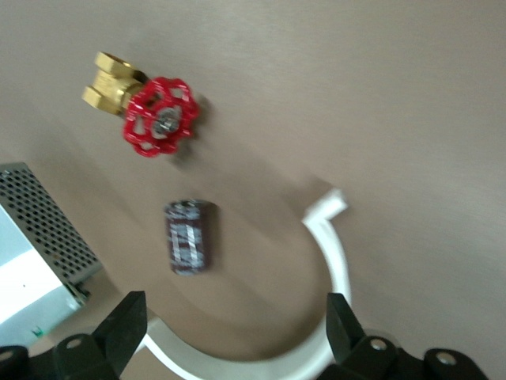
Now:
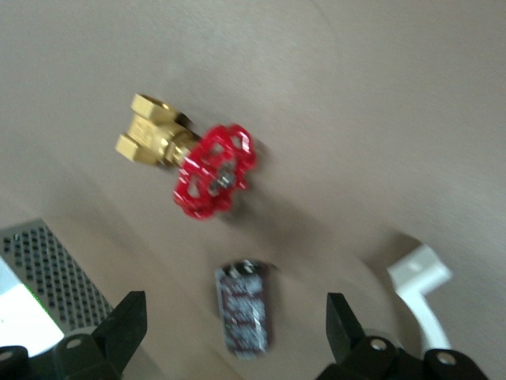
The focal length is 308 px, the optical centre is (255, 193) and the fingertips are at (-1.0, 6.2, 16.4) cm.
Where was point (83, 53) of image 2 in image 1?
[58, 16]
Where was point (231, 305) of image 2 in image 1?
[174, 231]
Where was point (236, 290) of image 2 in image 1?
[178, 219]
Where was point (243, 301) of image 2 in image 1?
[185, 230]
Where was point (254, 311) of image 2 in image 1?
[194, 239]
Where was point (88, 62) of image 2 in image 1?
[62, 24]
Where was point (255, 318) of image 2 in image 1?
[194, 244]
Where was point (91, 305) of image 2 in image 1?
[64, 235]
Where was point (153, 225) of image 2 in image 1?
[117, 168]
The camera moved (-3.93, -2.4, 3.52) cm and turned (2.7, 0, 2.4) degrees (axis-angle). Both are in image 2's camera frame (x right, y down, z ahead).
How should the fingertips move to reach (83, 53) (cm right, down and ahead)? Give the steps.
In image 1: (58, 16)
Lens distortion: small
Without the rotation = (58, 16) rotated by (-2.7, 0, -2.4) degrees = (56, 43)
Shift in x = 56 − 83 = -27 px
Pixels from centre = 56 − 255 = -199 px
Depth = (focal length × move right − pixels from centre × move ahead) / shift = (308 × (-3.93) − (-199) × 3.52) / (-27) = (-1210.44 − (-700.48)) / (-27) = -509.96 / (-27) = 18.9 cm
Right of the camera ≈ -10.7 cm
Down from the camera ≈ -8.7 cm
Offset = (right, down, depth) − fingertips = (-10.7, -8.7, 18.9) − (-1.0, 6.2, 16.4) = (-9.7, -14.9, 2.5) cm
Between the fingers? no
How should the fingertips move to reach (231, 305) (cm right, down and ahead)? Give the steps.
In image 1: (174, 231)
Lens distortion: small
Without the rotation = (174, 231) rotated by (-2.7, 0, -2.4) degrees = (175, 249)
Shift in x = 175 − 231 = -56 px
Pixels from centre = 175 − 255 = -80 px
Depth = (focal length × move right − pixels from centre × move ahead) / shift = (308 × (-3.93) − (-80) × 3.52) / (-56) = (-1210.44 − (-281.6)) / (-56) = -928.84 / (-56) = 16.6 cm
Right of the camera = (x − centre x) × depth / focal length = (231 − 255) × 16.6 / 308 = -1.3 cm
Down from the camera = (y − centre y) × depth / focal length = (305 − 193) × 16.6 / 308 = 6.0 cm
Offset = (right, down, depth) − fingertips = (-1.3, 6.0, 16.6) − (-1.0, 6.2, 16.4) = (-0.3, -0.2, 0.2) cm
Between the fingers? yes
